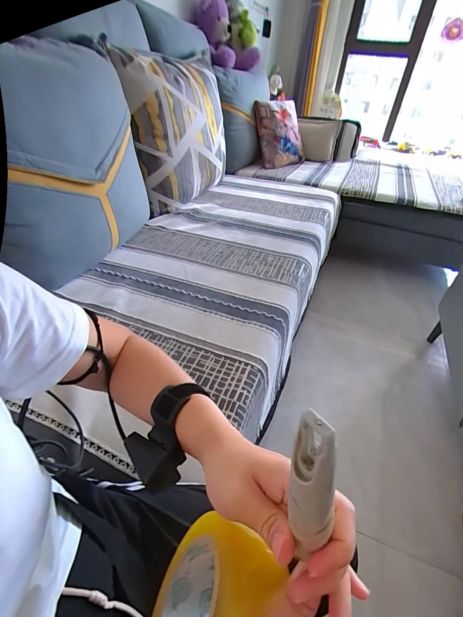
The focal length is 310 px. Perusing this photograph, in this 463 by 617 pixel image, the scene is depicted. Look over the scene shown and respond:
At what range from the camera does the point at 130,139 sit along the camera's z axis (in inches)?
39.12

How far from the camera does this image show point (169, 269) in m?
0.945

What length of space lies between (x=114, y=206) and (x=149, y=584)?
85.9 cm

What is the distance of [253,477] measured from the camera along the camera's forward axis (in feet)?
0.701

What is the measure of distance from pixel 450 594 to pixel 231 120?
1.884 metres

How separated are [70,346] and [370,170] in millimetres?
2201

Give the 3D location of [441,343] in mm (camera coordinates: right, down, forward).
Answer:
(897, 150, 1339)

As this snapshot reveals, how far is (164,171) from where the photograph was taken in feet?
3.779

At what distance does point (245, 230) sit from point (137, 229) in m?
0.388

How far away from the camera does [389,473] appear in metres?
0.980

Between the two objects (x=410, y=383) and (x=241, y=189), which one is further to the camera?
(x=241, y=189)

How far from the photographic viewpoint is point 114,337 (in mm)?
369

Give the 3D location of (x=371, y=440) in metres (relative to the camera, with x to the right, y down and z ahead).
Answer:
(0.482, 0.455, 1.077)

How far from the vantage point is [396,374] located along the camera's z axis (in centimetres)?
125.1

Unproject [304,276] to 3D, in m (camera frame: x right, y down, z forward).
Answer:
(0.235, -0.102, 1.007)

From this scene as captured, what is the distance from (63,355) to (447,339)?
142.2 centimetres

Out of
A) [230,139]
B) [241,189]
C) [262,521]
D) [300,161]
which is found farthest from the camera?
[300,161]

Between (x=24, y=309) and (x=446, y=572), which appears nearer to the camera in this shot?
(x=24, y=309)

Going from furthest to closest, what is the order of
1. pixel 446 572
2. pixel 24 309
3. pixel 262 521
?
pixel 446 572, pixel 24 309, pixel 262 521

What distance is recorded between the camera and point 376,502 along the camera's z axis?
0.915 m

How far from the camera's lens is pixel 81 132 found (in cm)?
77.8

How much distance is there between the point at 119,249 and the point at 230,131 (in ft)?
3.418

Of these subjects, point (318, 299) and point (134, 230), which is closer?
point (134, 230)
